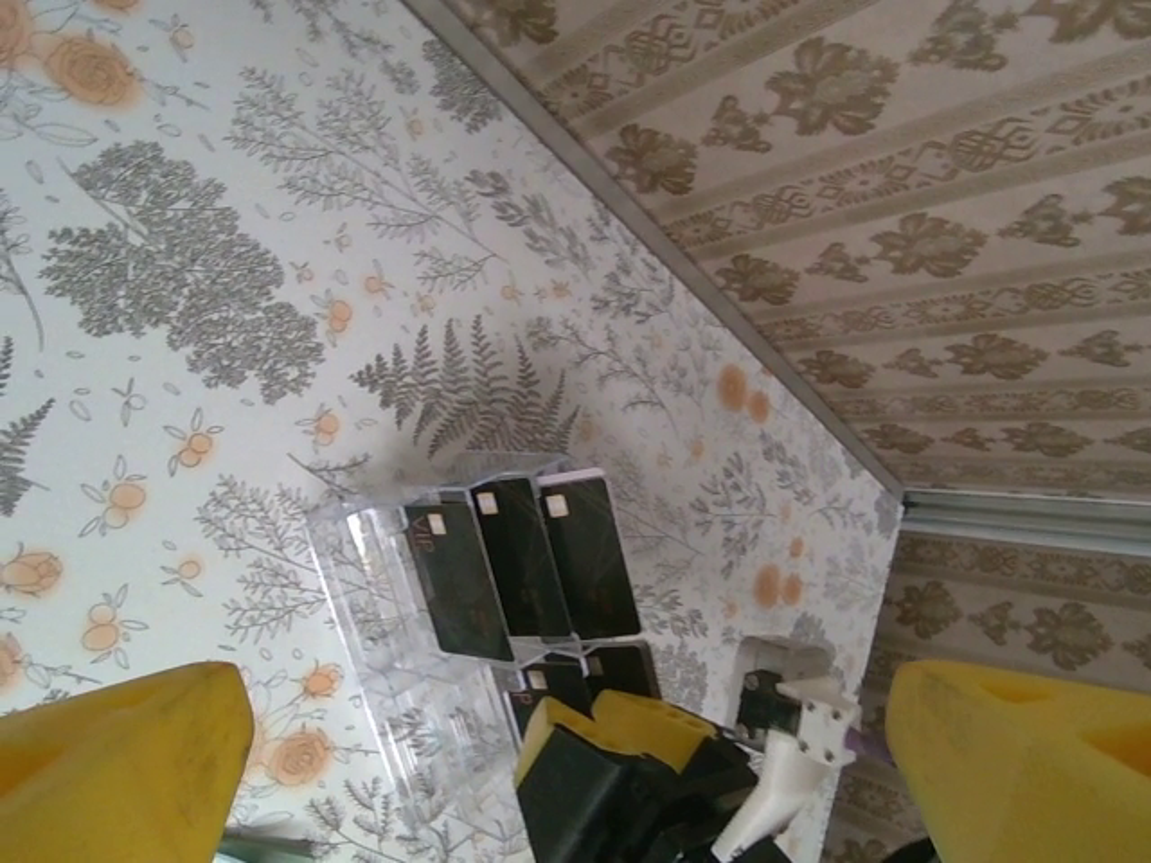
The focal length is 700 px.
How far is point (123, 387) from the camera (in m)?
0.305
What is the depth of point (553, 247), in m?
0.463
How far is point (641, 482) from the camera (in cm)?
51.8
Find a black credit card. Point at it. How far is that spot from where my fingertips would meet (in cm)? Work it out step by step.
Where the fingertips would meet: at (595, 689), depth ~ 9.4 cm
Black credit card: at (445, 543), depth ~ 35.6 cm
Ahead = object depth - fingertip depth = 35.6 - 9.4 = 26.2 cm
Right of the fingertips ~ -7.1 cm
Down from the fingertips ~ 2.2 cm
Distance = sqrt(ahead**2 + right**2 + down**2) = sqrt(26.2**2 + (-7.1)**2 + 2.2**2) = 27.2 cm
